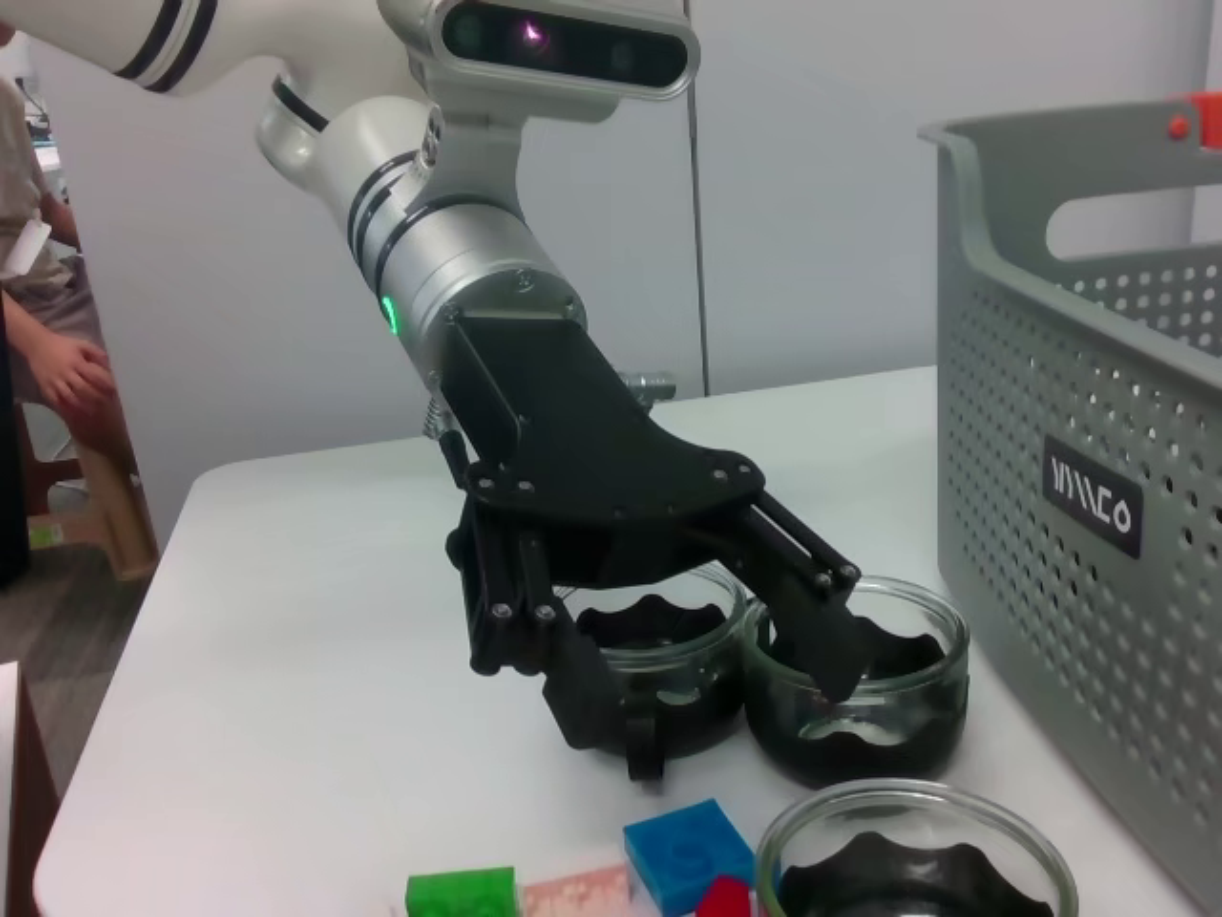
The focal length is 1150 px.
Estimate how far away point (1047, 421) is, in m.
0.363
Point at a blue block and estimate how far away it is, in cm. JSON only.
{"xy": [684, 849], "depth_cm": 35.0}
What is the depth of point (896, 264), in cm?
80.2
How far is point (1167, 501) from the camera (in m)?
0.304
